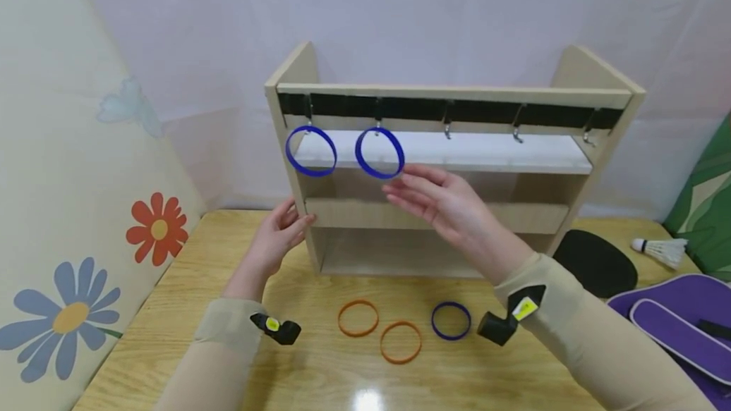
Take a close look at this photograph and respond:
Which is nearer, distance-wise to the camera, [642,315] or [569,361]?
[569,361]

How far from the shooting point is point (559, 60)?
511 millimetres

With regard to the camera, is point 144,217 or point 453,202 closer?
point 453,202

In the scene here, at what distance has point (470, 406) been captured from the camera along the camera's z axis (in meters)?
0.475

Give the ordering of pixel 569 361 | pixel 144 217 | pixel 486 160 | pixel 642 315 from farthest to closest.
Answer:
pixel 144 217, pixel 642 315, pixel 486 160, pixel 569 361

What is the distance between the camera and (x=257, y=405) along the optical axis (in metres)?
0.489

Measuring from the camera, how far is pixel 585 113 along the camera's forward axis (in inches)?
14.56

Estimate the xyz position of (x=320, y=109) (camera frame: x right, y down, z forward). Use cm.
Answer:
(-5.1, -11.9, 38.4)

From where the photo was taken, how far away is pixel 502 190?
70.7cm

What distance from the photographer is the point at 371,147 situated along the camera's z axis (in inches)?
17.77

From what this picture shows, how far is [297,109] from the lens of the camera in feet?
1.266

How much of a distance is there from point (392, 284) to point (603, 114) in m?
0.431

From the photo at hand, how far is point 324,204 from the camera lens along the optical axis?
1.746ft

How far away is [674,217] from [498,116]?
1.934 ft

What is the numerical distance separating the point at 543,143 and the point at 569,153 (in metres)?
0.043

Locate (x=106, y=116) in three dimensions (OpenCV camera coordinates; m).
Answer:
(-0.394, -0.149, 0.537)

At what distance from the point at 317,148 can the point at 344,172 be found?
0.253m

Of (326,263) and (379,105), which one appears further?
(326,263)

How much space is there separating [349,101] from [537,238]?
0.377 meters

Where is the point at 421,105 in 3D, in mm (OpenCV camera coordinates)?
(63, -125, 379)

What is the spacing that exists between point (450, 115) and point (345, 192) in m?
0.387

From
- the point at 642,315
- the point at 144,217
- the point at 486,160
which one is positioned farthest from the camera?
the point at 144,217

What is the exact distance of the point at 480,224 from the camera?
0.356 meters
